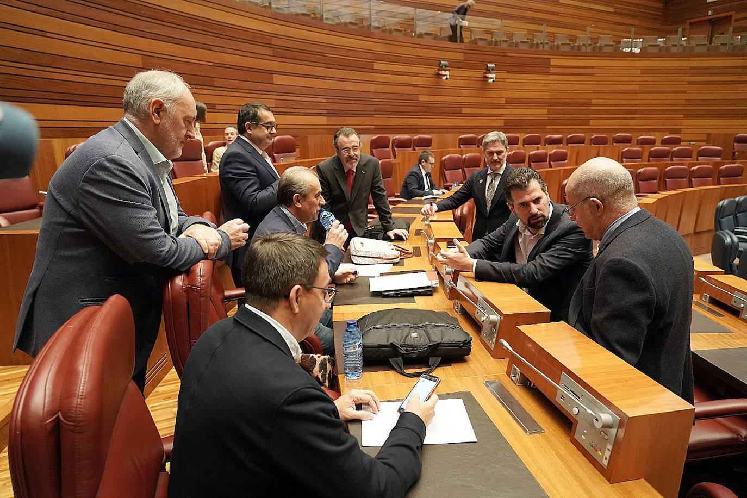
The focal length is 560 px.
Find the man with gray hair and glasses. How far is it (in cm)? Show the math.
Position in the image: (121, 221)
Edges: (33, 355), (179, 78)
Size in the image = √((179 - 33)² + (355 - 78)²) = 313 px
True size ≈ 95.8 cm
Depth = focal length × true size / size in the image = 560 × 95.8 / 313 = 171.4 cm
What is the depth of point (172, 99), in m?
1.85
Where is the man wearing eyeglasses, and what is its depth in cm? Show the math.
Position in the image: (633, 278)
Edges: (592, 160), (689, 402)
Size in the image = √((689 - 592)² + (402 - 160)²) = 261 px
True size ≈ 83.4 cm
Depth = focal length × true size / size in the image = 560 × 83.4 / 261 = 178.9 cm
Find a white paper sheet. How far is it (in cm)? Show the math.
Position in the image: (435, 431)
Edges: (361, 428), (471, 423)
Size in the image = √((471 - 361)² + (428 - 423)²) = 110 px
True size ≈ 31.3 cm
Depth = focal length × true size / size in the image = 560 × 31.3 / 110 = 159.3 cm
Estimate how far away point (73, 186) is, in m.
1.65
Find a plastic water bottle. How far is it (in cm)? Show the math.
Position in the image: (352, 350)
Edges: (352, 319), (353, 378)
Size in the image = √((353 - 352)² + (378 - 319)²) = 59 px
True size ≈ 19.2 cm
Depth = focal length × true size / size in the image = 560 × 19.2 / 59 = 182.2 cm
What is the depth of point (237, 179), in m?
3.12
